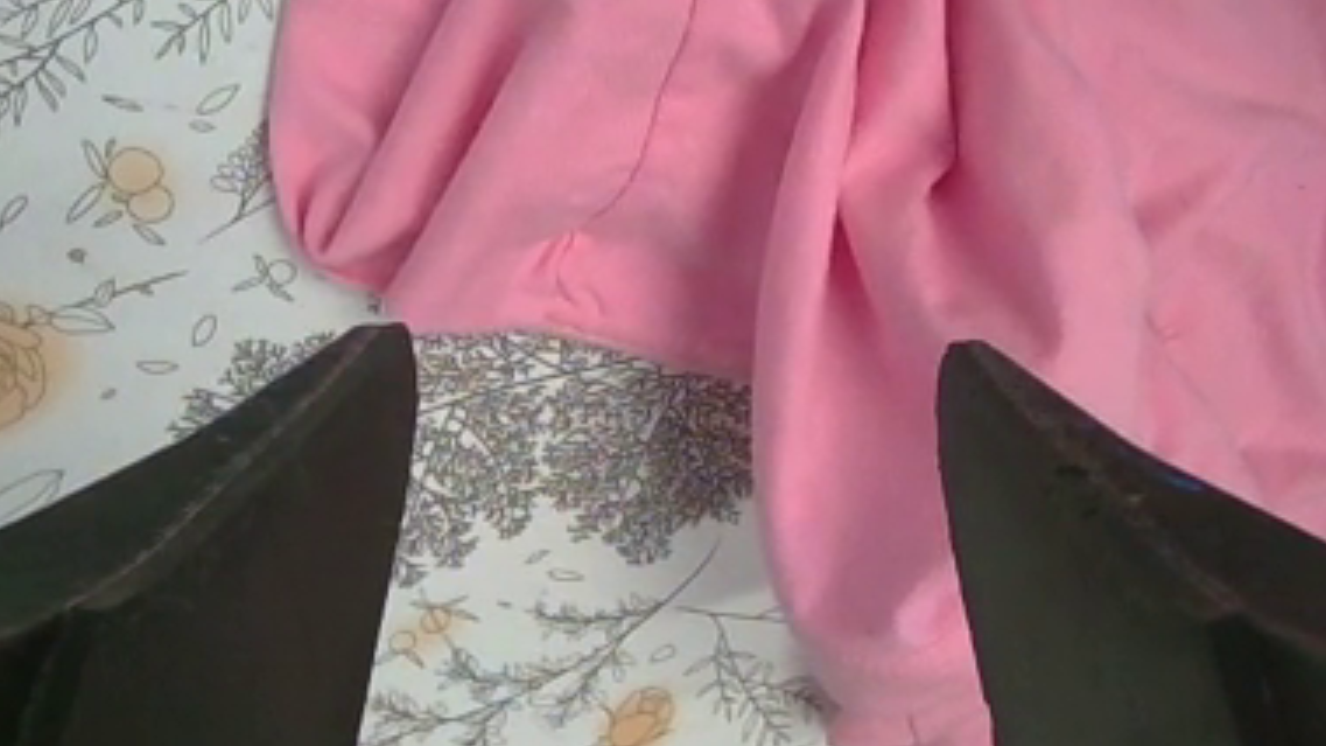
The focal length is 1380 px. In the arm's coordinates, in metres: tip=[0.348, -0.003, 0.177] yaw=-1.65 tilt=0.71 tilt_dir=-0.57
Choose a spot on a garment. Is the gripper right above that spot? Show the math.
Garment: at (1166, 47)
Spot straight below the gripper: (416, 116)
Error right in the image ≈ 0.198 m
Error up in the image ≈ 0.001 m
Image right, in the arm's axes = (cos(yaw), sin(yaw)) = (cos(-1.65), sin(-1.65)) = (-0.079, -0.997)
Image up, in the arm's axes = (-sin(yaw), cos(yaw)) = (0.997, -0.079)
Move = error right · image right + error up · image up = 0.198 · (-0.079, -0.997) + 0.001 · (0.997, -0.079) = (-0.015, -0.197) m
Goal = tip + move = (0.348, -0.003) + (-0.015, -0.197) = (0.333, -0.200) m
Length of the move = √((-0.015)² + (-0.197)²) = 0.198 m
Lined up (within 0.02 m)? 0.198 ≥ 0.02, so no
